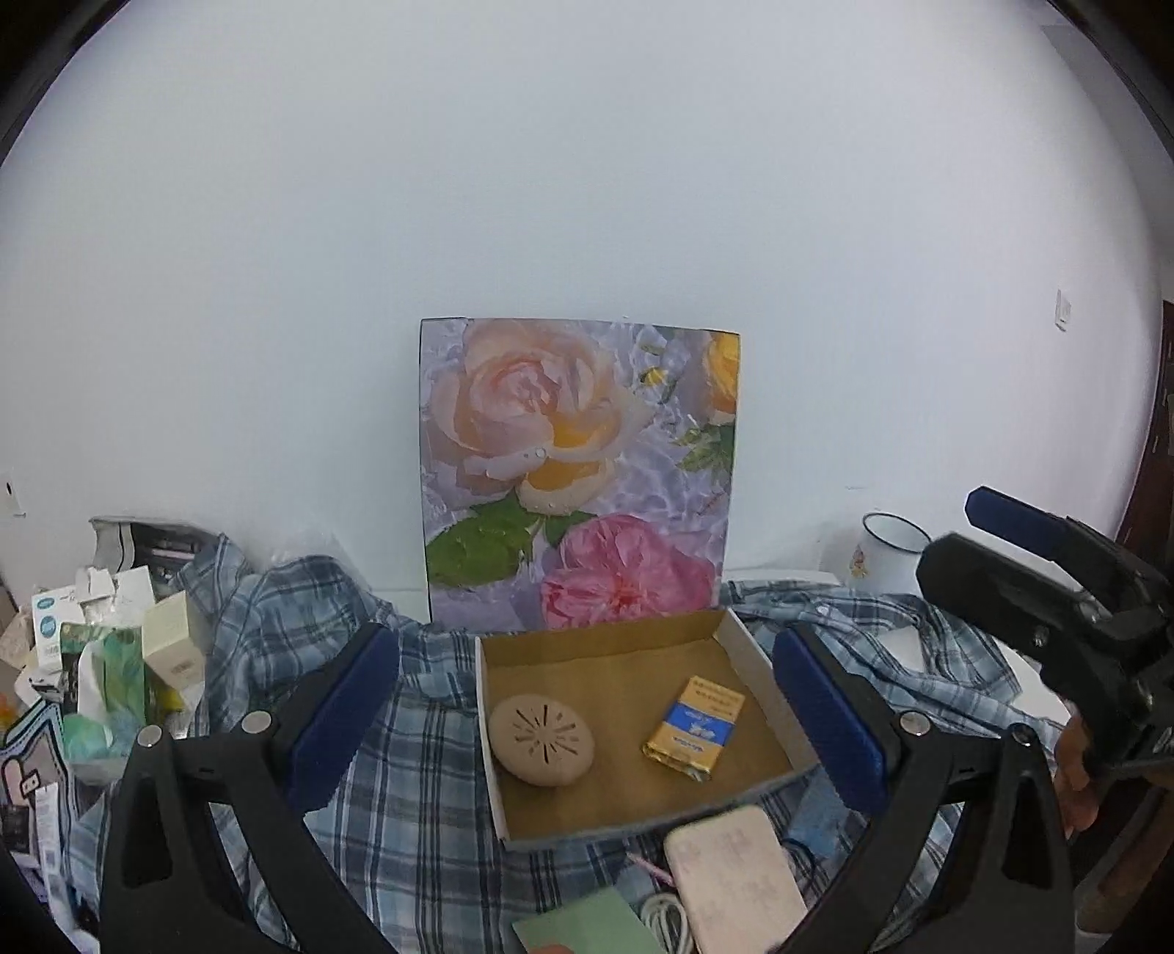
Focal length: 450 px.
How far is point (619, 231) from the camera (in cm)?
36.1
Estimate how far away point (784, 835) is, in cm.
23.3
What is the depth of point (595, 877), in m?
0.211
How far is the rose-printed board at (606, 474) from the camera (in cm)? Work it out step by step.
True span ≈ 29.0 cm
Edges: (422, 474), (731, 474)
Span in the image = 731 − 422 = 309 px
Distance from the camera = focal length × true span ÷ span in the image = 450 × 29.0 ÷ 309 = 42.2 cm
